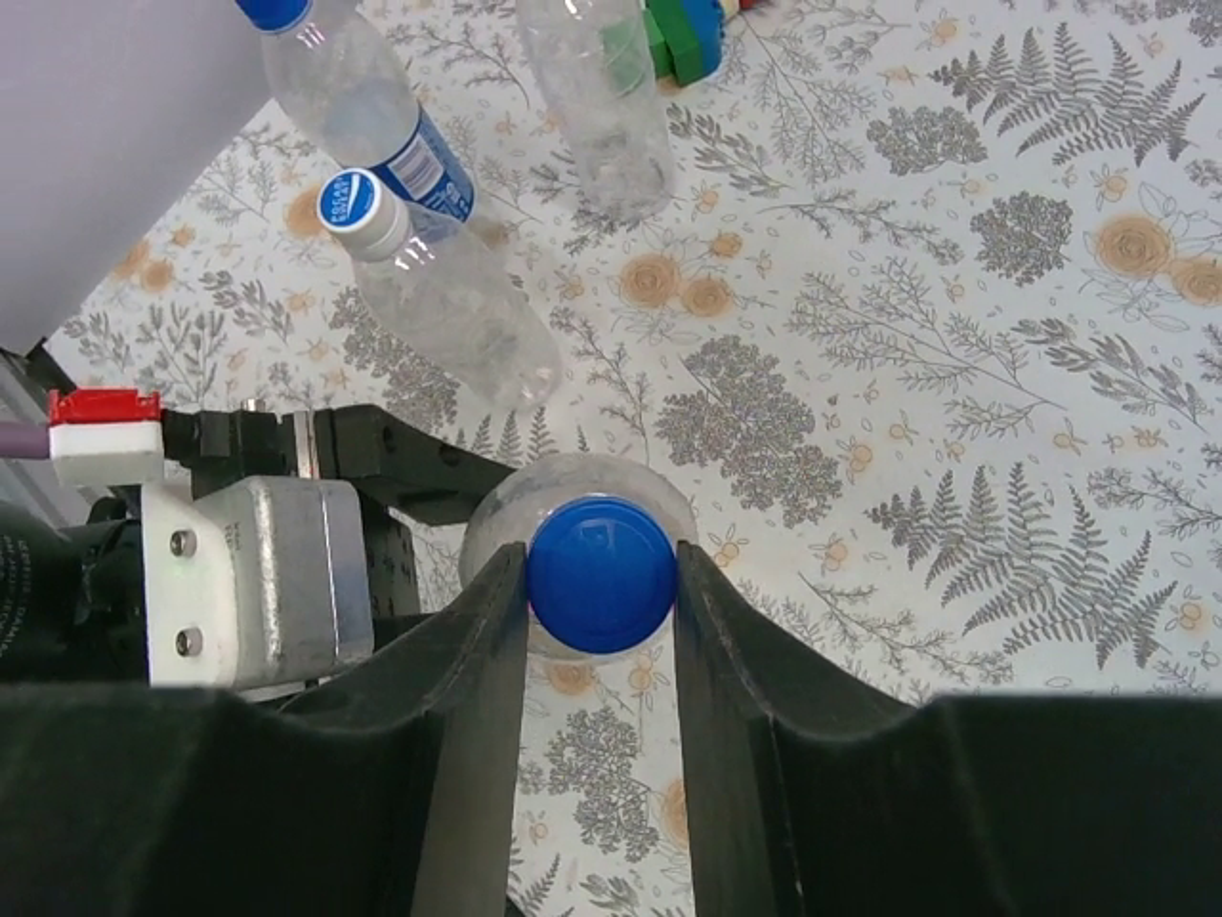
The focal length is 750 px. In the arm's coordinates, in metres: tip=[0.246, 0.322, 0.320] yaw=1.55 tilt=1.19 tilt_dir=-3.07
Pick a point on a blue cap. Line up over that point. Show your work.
Blue cap: at (600, 562)
Spot straight below the gripper: (604, 563)
Offset right in the picture ~ 0.001 m
Offset up in the picture ~ -0.001 m
Picture right, in the arm's axes = (cos(yaw), sin(yaw)) = (cos(1.55), sin(1.55)) = (0.021, 1.000)
Picture up, in the arm's axes = (-sin(yaw), cos(yaw)) = (-1.000, 0.021)
Move = offset right * picture right + offset up * picture up = 0.001 * (0.021, 1.000) + (-0.001) * (-1.000, 0.021) = (0.001, 0.001) m
Target = tip + move = (0.246, 0.322) + (0.001, 0.001) = (0.247, 0.323) m
Length of the move = sqrt(0.001**2 + 0.001**2) = 0.001 m
Lined up before moving (within 0.02 m)? 0.001 < 0.02, so yes
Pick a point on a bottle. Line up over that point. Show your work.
Bottle: at (430, 281)
Spot straight below the gripper: (604, 563)
Offset right in the picture ~ -0.113 m
Offset up in the picture ~ 0.157 m
Picture right, in the arm's axes = (cos(yaw), sin(yaw)) = (cos(1.55), sin(1.55)) = (0.021, 1.000)
Picture up, in the arm's axes = (-sin(yaw), cos(yaw)) = (-1.000, 0.021)
Move = offset right * picture right + offset up * picture up = -0.113 * (0.021, 1.000) + 0.157 * (-1.000, 0.021) = (-0.159, -0.110) m
Target = tip + move = (0.246, 0.322) + (-0.159, -0.110) = (0.087, 0.212) m
Length of the move = sqrt((-0.159)**2 + (-0.110)**2) = 0.193 m
Lined up before moving (within 0.02 m)? 0.193 >= 0.02, so no
